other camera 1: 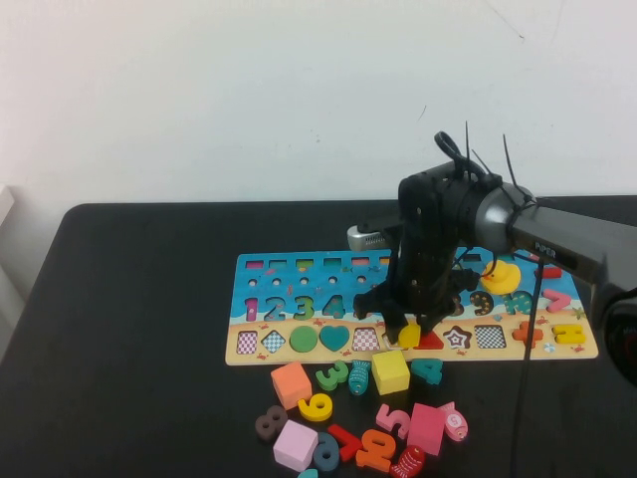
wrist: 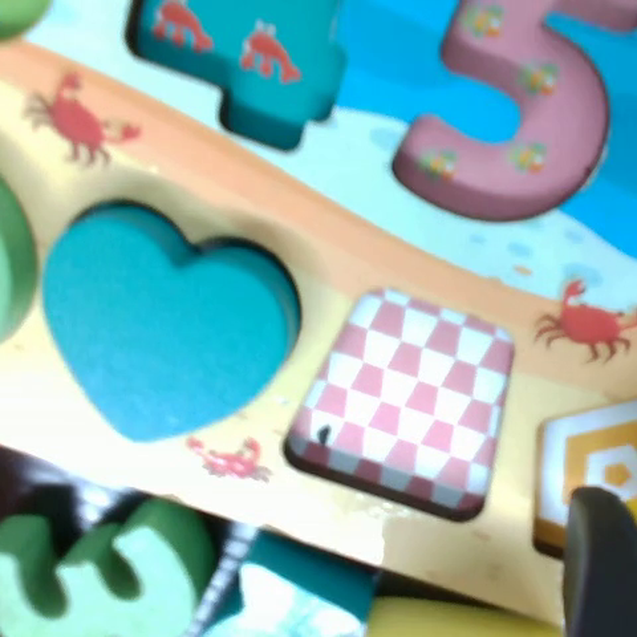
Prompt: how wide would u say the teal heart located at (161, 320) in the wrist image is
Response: 29 millimeters

